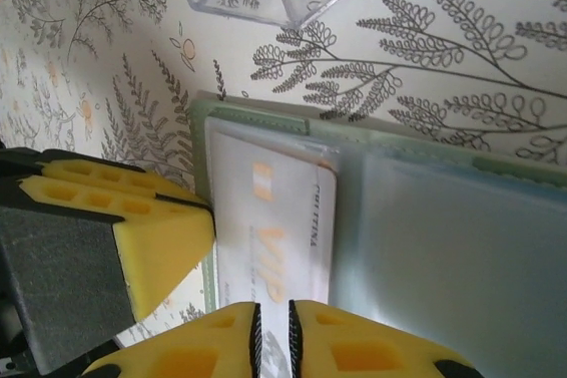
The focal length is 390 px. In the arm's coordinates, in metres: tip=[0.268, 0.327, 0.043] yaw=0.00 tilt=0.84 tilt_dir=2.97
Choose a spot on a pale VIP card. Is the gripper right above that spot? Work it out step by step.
Pale VIP card: at (281, 229)
Going straight down, the gripper lands at: (339, 277)
Error right in the picture ≈ -0.022 m
Error up in the picture ≈ 0.008 m
Picture right, in the arm's axes = (cos(yaw), sin(yaw)) = (cos(0.00), sin(0.00)) = (1.000, 0.000)
Picture up, in the arm's axes = (-sin(yaw), cos(yaw)) = (0.000, 1.000)
Move = error right × picture right + error up × picture up = -0.022 × (1.000, 0.000) + 0.008 × (0.000, 1.000) = (-0.022, 0.008) m
Goal = tip + move = (0.268, 0.327) + (-0.022, 0.008) = (0.246, 0.335) m
Length of the move = √((-0.022)² + 0.008²) = 0.023 m
Lined up (within 0.02 m)? 0.023 ≥ 0.02, so no
